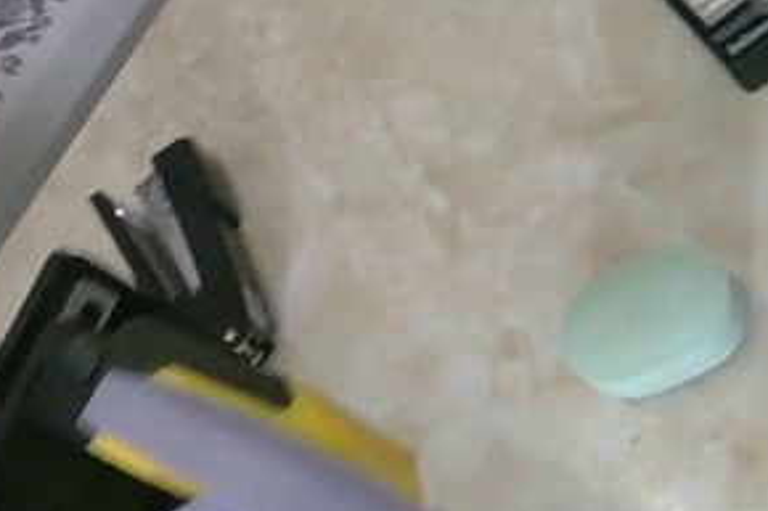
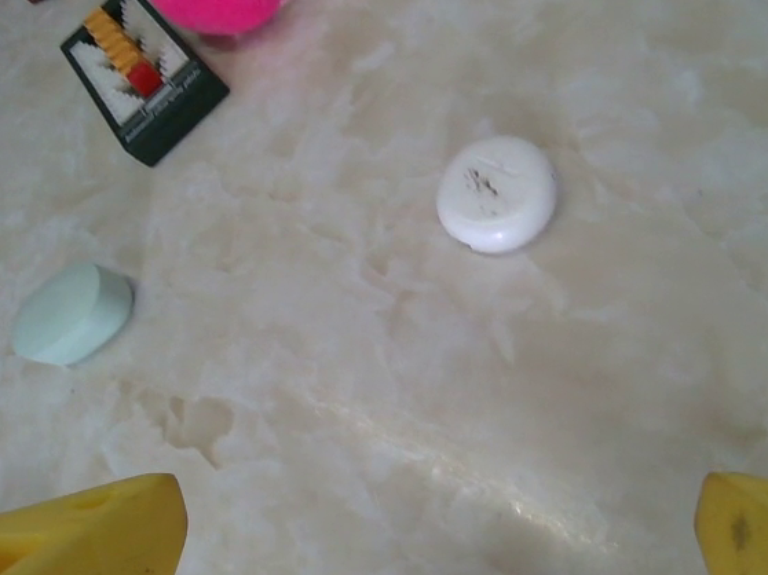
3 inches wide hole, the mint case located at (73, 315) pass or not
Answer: yes
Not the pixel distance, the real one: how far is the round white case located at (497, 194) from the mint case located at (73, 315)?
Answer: Roughly 8.4 inches.
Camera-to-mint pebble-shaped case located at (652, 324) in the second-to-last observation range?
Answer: Estimated at 13.3 inches.
